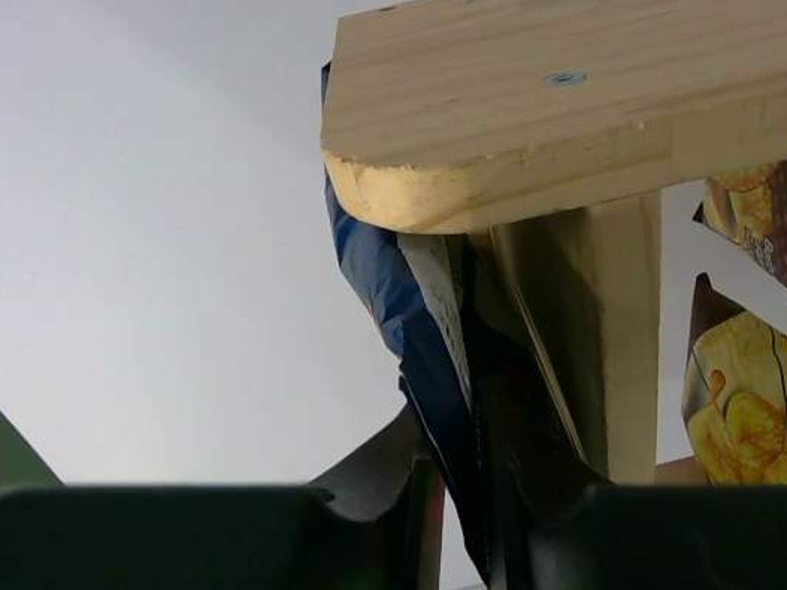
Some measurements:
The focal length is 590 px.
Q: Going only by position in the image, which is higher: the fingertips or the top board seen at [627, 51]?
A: the top board seen at [627, 51]
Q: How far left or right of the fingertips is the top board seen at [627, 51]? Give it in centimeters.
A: right 4.2 centimeters
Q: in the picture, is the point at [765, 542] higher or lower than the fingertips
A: lower
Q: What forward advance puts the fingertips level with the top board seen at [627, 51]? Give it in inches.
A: 2.5 inches
